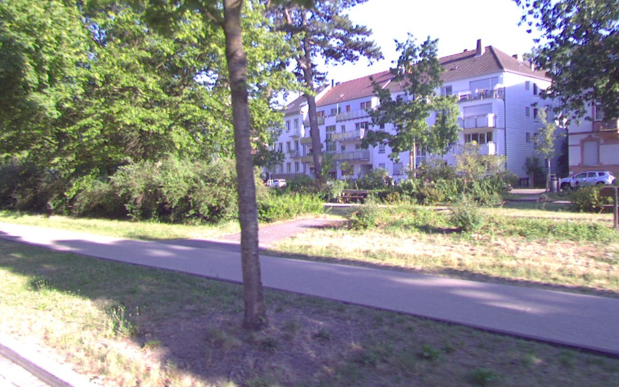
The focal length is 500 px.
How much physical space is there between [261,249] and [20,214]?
61.2 ft

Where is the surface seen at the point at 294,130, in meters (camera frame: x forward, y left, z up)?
(78.76, 2.24, 9.77)

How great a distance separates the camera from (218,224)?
14347 mm

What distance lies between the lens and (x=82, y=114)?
18468 mm

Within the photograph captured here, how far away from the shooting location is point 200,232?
13.5 metres

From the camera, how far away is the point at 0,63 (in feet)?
32.8

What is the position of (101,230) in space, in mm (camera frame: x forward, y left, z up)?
(15637, 6377, -1088)

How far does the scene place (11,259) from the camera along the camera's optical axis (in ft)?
32.8

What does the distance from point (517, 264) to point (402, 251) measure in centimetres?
203

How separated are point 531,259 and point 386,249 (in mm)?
2482

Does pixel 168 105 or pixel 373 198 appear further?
pixel 168 105

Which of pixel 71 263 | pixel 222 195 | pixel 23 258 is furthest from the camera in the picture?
pixel 222 195

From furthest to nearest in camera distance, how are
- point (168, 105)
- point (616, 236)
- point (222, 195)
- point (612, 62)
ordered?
point (612, 62)
point (168, 105)
point (222, 195)
point (616, 236)

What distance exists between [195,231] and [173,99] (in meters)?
7.58

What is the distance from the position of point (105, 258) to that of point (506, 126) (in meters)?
48.4

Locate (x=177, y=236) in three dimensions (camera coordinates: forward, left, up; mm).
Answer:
(12753, 3328, -1051)

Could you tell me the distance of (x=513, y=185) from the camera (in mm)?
24922

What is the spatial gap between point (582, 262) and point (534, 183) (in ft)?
143

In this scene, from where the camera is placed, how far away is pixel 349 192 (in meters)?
31.0

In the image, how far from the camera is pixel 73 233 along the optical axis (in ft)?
50.1

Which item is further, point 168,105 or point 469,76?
point 469,76

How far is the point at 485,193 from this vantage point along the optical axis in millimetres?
24555

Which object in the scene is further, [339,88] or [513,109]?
[339,88]
